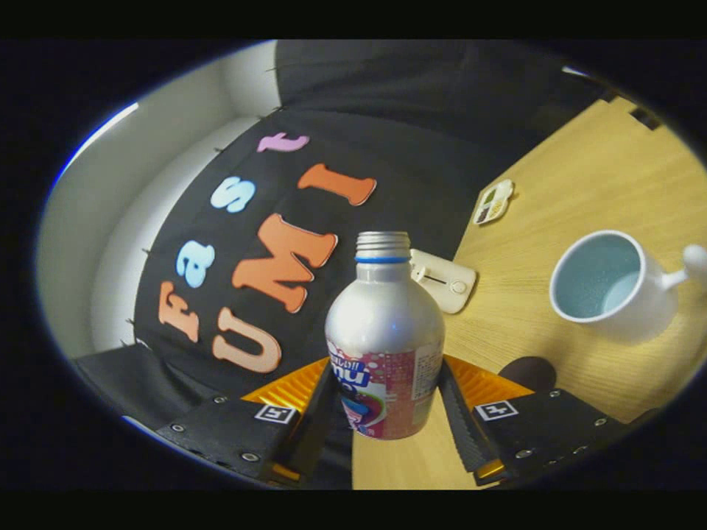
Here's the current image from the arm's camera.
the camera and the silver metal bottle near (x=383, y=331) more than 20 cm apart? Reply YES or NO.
NO.
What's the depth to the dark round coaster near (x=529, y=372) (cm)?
Roughly 18.5 cm.
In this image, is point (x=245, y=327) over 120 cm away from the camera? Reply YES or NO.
NO.
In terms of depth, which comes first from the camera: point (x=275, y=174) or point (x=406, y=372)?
Point (x=406, y=372).
